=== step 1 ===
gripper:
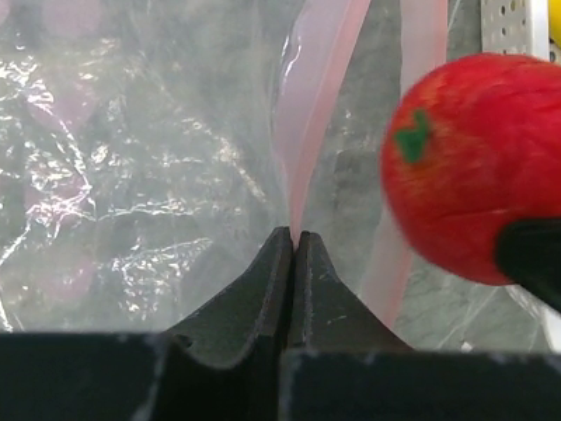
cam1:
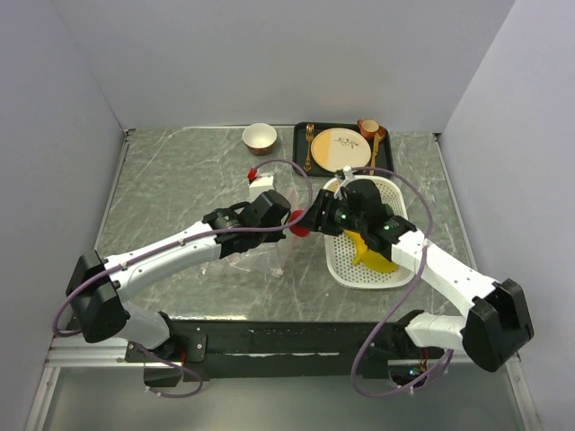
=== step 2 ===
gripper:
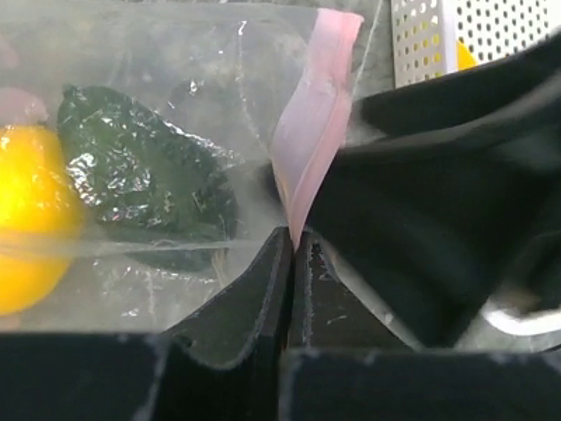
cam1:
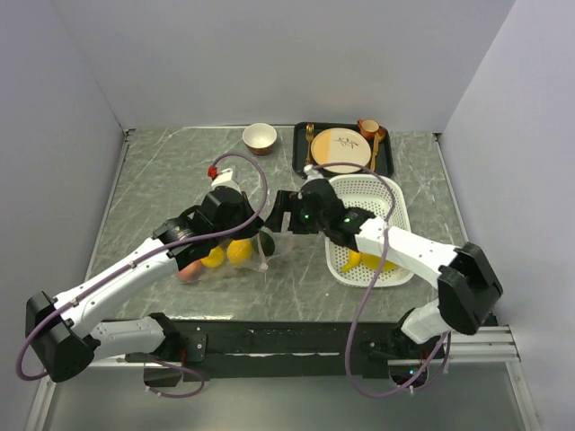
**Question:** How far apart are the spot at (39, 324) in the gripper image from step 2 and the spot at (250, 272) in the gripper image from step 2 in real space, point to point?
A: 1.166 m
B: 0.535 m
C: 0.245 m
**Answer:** C: 0.245 m

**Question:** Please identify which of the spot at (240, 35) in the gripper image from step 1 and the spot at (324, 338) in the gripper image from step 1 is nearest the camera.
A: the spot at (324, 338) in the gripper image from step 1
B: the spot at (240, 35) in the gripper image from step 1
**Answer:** A: the spot at (324, 338) in the gripper image from step 1

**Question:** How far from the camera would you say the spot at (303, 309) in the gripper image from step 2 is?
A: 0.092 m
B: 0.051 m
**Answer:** A: 0.092 m

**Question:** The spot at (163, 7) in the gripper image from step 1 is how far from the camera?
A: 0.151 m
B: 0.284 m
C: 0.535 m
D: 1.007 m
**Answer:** B: 0.284 m

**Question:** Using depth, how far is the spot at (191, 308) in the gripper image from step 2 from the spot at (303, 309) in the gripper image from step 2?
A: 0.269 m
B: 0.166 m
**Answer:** A: 0.269 m

